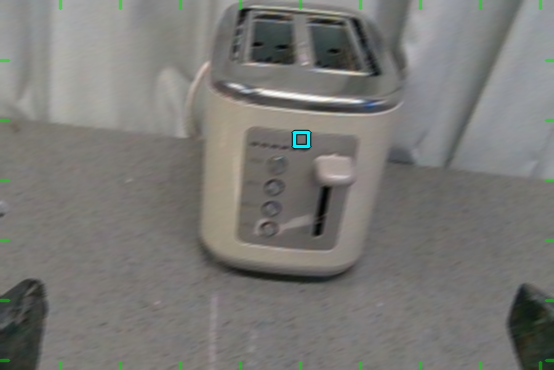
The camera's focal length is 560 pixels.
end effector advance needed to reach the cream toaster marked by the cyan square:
30 centimetres
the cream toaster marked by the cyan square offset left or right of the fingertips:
Right by 5 centimetres
